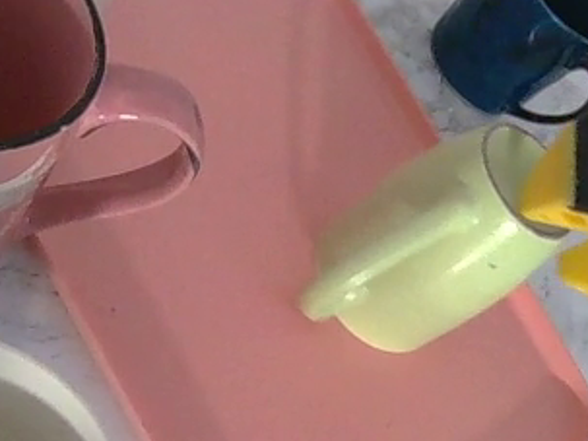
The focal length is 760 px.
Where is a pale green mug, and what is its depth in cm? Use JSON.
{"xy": [420, 245], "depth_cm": 32.3}
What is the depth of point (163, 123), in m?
0.219
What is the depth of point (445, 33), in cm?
50.9
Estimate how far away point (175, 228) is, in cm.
34.2
